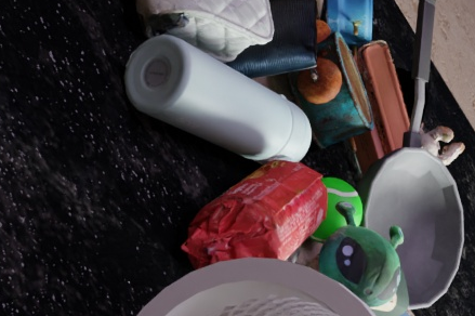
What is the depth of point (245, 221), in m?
0.779
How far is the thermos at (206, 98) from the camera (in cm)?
85.9
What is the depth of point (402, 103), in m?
1.180
